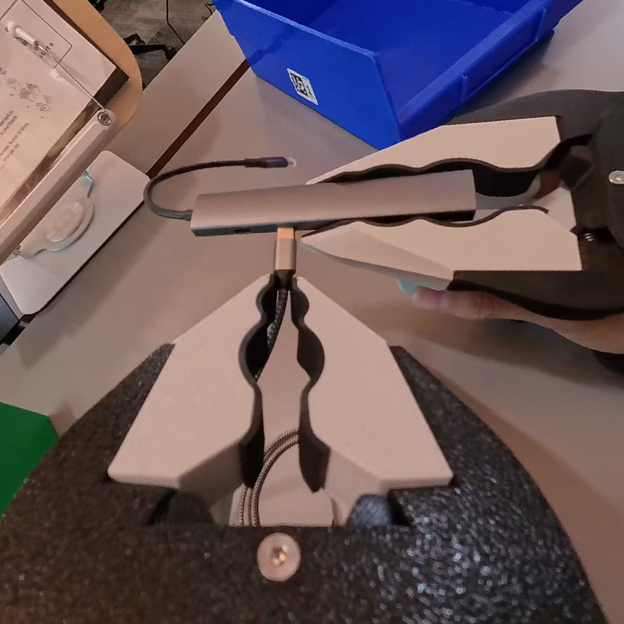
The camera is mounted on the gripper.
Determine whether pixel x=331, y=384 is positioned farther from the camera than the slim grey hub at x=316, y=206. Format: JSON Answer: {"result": false}
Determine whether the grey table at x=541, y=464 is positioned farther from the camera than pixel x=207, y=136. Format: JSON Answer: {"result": false}
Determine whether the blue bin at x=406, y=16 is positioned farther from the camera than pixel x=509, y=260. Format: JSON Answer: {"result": true}
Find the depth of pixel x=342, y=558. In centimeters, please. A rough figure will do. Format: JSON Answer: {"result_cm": 5}
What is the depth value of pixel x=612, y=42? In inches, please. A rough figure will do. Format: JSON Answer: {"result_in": 12}
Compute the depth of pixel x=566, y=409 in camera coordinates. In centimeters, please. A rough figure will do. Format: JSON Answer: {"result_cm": 22}
